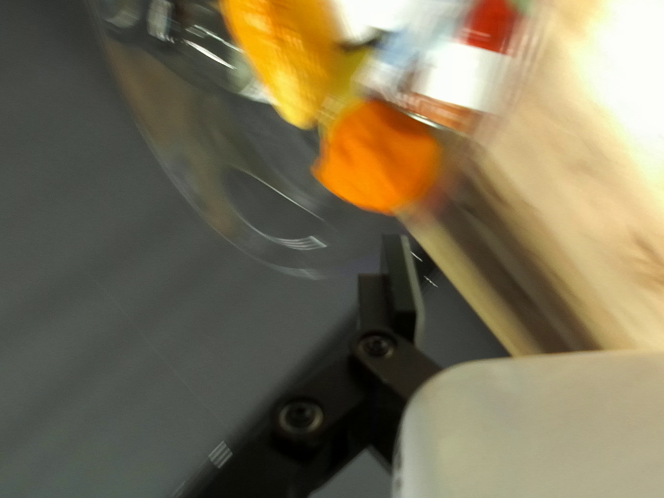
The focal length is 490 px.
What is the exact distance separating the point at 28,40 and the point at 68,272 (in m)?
0.221

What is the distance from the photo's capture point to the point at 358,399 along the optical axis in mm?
97

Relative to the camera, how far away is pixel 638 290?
1.493ft

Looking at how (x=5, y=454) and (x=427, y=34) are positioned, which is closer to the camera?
(x=427, y=34)

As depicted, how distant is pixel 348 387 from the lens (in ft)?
0.325

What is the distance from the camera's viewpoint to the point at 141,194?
48.2 cm

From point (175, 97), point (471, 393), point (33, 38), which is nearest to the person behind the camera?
point (471, 393)

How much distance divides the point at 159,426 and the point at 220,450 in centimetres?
6.4

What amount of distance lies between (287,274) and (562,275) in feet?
0.955

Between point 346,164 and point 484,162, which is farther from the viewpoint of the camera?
point 484,162

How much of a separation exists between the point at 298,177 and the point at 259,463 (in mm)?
350

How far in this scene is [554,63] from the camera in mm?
383

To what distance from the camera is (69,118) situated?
1.525 ft

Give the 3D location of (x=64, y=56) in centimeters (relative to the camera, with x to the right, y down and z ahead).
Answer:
(-25.4, -18.3, 47.6)

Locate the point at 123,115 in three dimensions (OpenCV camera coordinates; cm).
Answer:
(-20.5, -13.1, 48.9)

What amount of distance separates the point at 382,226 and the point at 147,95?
332 mm

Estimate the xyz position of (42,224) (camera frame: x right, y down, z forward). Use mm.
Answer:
(-253, -21, 435)

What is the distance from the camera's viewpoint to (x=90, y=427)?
0.426 meters

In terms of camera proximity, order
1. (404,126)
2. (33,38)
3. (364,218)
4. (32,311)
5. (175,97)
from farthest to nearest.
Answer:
(364,218), (33,38), (32,311), (175,97), (404,126)

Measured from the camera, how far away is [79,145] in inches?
18.24

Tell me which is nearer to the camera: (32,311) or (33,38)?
(32,311)

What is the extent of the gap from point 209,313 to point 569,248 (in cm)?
36.2

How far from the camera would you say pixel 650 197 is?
15.68 inches
